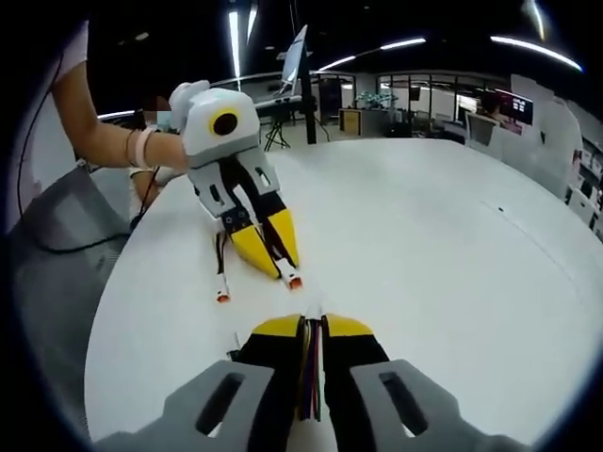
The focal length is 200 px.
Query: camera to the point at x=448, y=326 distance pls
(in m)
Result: 0.102 m.
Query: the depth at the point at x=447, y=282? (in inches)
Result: 5.2 in.
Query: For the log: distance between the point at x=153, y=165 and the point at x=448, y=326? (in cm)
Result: 34.4 cm.
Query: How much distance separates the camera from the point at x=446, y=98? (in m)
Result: 3.173 m.
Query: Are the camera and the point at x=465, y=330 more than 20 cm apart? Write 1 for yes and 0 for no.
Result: 0
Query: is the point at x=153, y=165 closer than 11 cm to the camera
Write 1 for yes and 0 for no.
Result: 0
